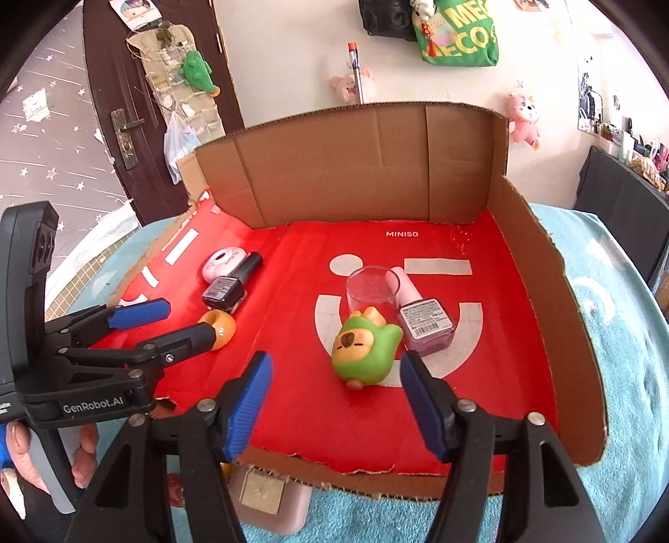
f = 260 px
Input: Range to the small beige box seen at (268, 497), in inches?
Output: 4.1 inches.
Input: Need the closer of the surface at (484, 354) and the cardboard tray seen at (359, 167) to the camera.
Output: The surface at (484, 354).
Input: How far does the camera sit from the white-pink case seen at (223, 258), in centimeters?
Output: 25.4 centimeters.
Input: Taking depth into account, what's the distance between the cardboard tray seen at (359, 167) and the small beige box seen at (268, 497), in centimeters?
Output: 29.2 centimeters.
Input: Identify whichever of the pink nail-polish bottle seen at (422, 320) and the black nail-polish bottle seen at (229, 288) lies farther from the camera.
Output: The black nail-polish bottle.
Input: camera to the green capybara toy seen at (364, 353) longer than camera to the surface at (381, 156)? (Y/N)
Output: N.
